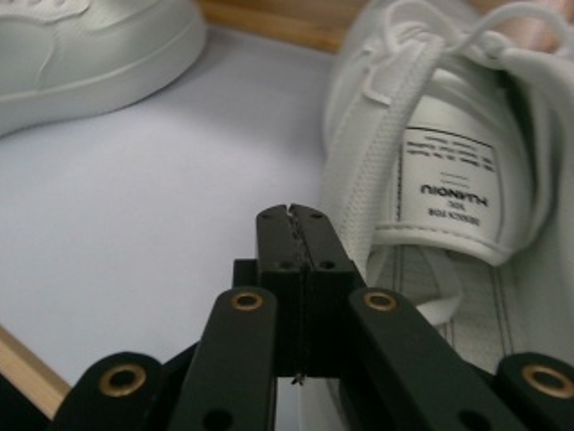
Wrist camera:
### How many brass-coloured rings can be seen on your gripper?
There are four brass-coloured rings on the gripper.

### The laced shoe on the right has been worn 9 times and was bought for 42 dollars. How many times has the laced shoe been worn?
9 times

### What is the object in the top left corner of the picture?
Part of a white shoe

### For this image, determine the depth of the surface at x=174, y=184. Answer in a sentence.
Looking through the camera, the surface at x=174, y=184 is about 235 mm away.

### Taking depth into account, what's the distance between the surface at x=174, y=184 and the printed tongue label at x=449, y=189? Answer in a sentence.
distance from the surface at x=174, y=184 to the printed tongue label at x=449, y=189 is roughly 153 mm

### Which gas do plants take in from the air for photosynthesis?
Carbon dioxide

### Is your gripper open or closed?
It's closed

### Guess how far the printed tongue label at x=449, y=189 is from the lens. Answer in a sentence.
As far as I can tell, the printed tongue label at x=449, y=189 is 156 mm from the camera.

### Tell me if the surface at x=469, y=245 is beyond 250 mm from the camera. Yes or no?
no

